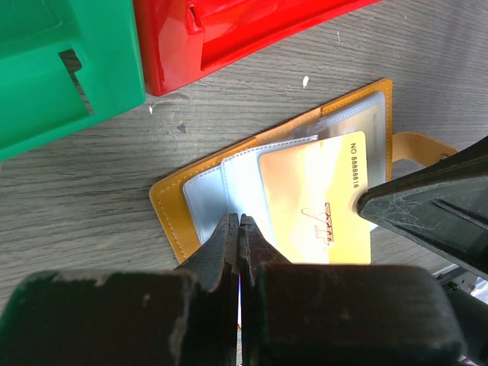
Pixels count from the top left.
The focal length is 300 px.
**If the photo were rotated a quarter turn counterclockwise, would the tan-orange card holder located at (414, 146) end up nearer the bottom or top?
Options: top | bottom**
top

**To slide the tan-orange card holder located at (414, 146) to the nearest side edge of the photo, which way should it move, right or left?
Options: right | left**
right

